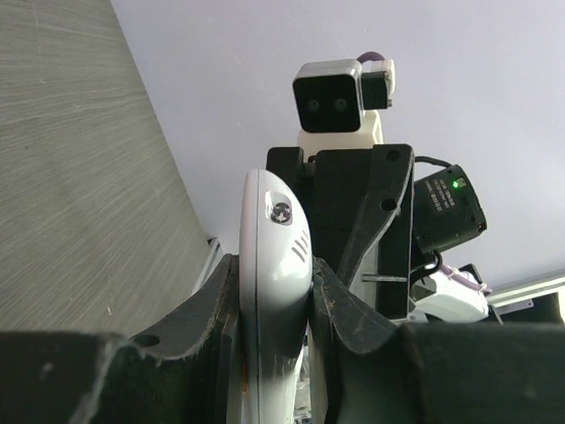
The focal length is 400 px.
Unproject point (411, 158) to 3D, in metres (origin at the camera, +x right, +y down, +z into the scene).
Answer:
(0.071, -0.029, 0.218)

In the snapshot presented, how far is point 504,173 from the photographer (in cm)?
74.6

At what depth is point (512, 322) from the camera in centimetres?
93.5

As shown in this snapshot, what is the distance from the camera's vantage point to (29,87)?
0.364m

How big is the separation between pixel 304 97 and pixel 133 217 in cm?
31.3

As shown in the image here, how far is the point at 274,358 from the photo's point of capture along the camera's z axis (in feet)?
0.333

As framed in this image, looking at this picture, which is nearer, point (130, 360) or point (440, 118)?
point (130, 360)

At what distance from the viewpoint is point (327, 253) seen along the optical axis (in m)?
0.226

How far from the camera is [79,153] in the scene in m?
0.412

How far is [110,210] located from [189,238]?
0.728 ft

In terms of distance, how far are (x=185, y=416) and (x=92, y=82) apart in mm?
513

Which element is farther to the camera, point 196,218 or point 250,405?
point 196,218

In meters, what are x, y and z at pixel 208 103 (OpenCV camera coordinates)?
(-0.128, -0.187, 0.691)

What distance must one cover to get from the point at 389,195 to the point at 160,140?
52.5 centimetres

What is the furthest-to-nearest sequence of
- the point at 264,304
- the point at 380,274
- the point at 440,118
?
the point at 440,118 → the point at 380,274 → the point at 264,304

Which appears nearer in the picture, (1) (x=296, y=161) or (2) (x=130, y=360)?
(2) (x=130, y=360)

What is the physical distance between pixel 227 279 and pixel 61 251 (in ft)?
0.939

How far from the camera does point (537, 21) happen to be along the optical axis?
0.654 m

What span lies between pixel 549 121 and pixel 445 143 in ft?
0.614

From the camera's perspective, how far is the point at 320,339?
89mm

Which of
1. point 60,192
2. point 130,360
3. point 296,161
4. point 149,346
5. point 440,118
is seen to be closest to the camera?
point 130,360

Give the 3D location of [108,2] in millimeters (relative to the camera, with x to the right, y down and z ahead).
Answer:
(-266, -320, 605)

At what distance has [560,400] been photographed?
30mm
